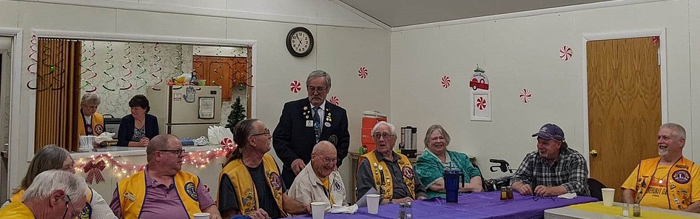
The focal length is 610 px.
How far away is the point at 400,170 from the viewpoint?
4091 mm

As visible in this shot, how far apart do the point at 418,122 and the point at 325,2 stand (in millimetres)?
1559

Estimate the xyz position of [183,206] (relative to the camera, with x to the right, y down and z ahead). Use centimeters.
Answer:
(-84, 49, 313)

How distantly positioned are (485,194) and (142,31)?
321 centimetres

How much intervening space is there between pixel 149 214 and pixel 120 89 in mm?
5295

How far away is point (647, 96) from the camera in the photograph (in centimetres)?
466

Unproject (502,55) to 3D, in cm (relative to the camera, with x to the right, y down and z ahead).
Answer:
(140, -49, 558)

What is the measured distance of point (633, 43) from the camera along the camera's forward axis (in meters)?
4.73

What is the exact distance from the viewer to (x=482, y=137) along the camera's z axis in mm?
5750

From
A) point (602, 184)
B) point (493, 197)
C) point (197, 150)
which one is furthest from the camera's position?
point (197, 150)

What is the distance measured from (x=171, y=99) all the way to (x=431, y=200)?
3.97 meters

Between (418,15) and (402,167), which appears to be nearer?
(402,167)

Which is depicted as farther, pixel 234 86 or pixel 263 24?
pixel 234 86

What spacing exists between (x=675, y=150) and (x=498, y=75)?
209 centimetres

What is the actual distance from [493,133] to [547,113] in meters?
0.59

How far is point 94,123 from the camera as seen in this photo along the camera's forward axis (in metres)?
5.83

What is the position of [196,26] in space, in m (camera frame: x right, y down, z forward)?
(-1.37, -0.75, 5.56)

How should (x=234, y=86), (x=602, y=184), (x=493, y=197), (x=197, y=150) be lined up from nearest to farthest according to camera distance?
(x=493, y=197) < (x=602, y=184) < (x=197, y=150) < (x=234, y=86)

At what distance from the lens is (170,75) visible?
8157 millimetres

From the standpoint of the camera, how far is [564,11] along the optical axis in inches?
202

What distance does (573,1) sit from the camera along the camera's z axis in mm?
4982

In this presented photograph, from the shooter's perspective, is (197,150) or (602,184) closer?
(602,184)

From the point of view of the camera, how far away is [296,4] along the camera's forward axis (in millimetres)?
6091
